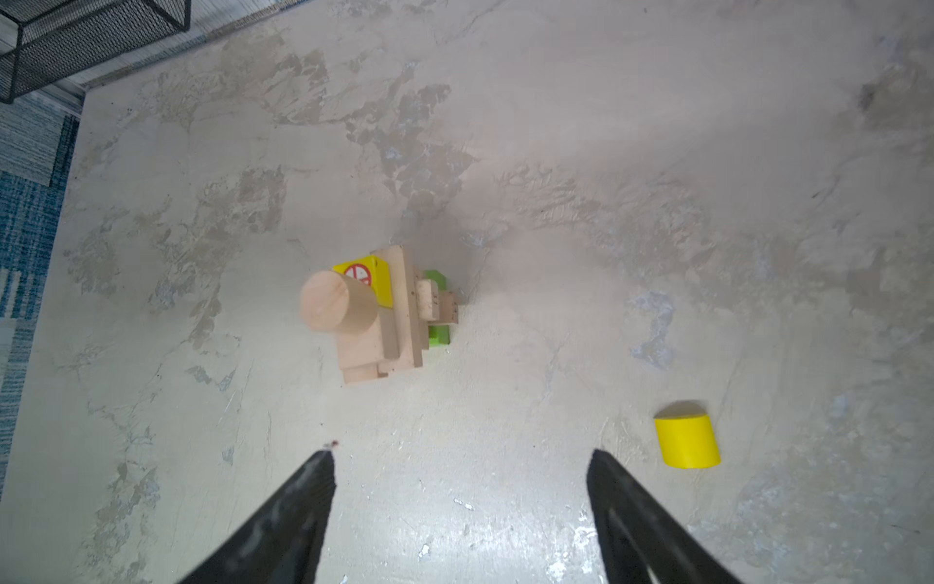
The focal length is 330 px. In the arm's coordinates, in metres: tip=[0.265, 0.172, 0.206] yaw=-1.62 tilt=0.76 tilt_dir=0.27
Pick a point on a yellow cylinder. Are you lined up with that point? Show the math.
Yellow cylinder: at (687, 441)
Where the gripper would land if lowered straight down: (524, 410)
Offset right in the picture ≈ 0.111 m
Offset up in the picture ≈ -0.016 m
Picture right, in the arm's axes = (cos(yaw), sin(yaw)) = (cos(-1.62), sin(-1.62)) = (-0.049, -0.999)
Picture up, in the arm's axes = (-sin(yaw), cos(yaw)) = (0.999, -0.049)
Move = offset right × picture right + offset up × picture up = 0.111 × (-0.049, -0.999) + (-0.016) × (0.999, -0.049) = (-0.021, -0.110) m
New position = tip + move = (0.265, 0.172) + (-0.021, -0.110) = (0.244, 0.062) m
Distance to move = √((-0.021)² + (-0.110)²) = 0.112 m
Lined up (within 0.02 m)? 0.112 ≥ 0.02, so no
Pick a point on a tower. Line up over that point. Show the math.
Tower: at (373, 319)
Where the gripper would land if lowered straight down: (524, 410)
Offset right in the picture ≈ -0.070 m
Offset up in the picture ≈ 0.055 m
Picture right, in the arm's axes = (cos(yaw), sin(yaw)) = (cos(-1.62), sin(-1.62)) = (-0.049, -0.999)
Picture up, in the arm's axes = (-sin(yaw), cos(yaw)) = (0.999, -0.049)
Move = offset right × picture right + offset up × picture up = -0.070 × (-0.049, -0.999) + 0.055 × (0.999, -0.049) = (0.058, 0.067) m
New position = tip + move = (0.265, 0.172) + (0.058, 0.067) = (0.323, 0.239) m
Distance to move = √(0.058² + 0.067²) = 0.089 m
Lined up before the move (within 0.02 m)? 0.089 ≥ 0.02, so no
